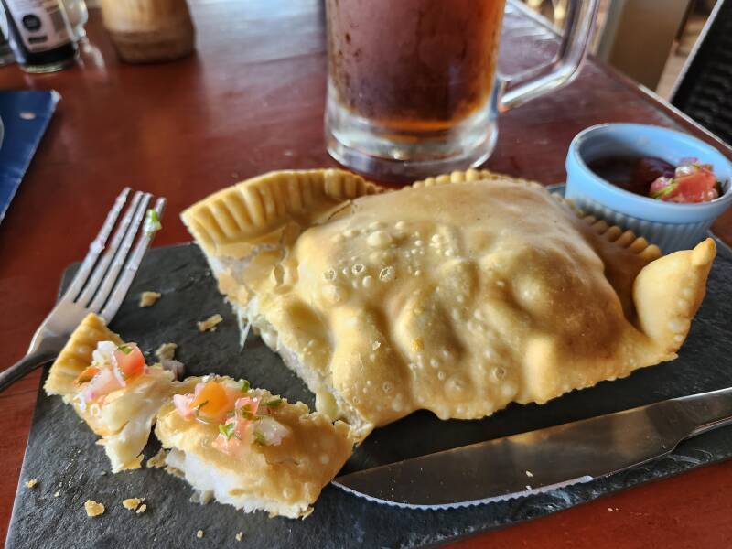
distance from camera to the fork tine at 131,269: 0.252 m
